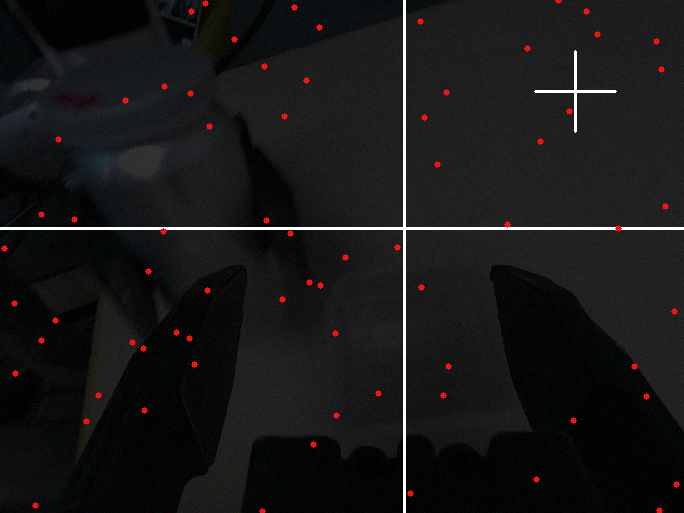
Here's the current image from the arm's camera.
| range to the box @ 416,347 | 26.1 cm |
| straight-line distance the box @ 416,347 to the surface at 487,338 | 4.4 cm |
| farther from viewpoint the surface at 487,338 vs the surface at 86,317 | the surface at 86,317 |
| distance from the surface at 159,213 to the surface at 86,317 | 139.8 cm |
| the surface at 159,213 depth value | 14.4 cm |
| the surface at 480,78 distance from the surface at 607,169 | 22.2 cm |
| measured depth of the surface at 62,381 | 110.9 cm |
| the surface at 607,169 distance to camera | 34.5 cm |
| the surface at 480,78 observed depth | 50.7 cm |
